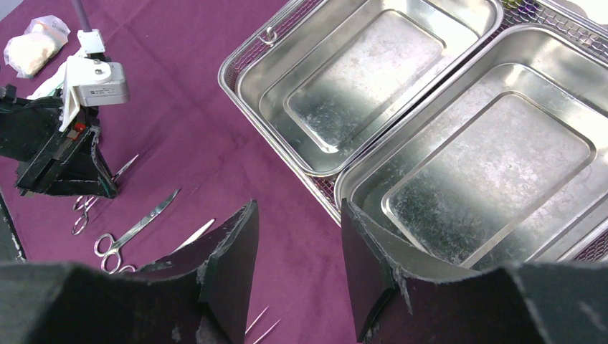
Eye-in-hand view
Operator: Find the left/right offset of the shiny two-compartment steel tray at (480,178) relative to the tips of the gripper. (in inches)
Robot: right by 6.5 in
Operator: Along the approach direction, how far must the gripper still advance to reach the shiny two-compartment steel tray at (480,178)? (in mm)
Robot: roughly 93 mm
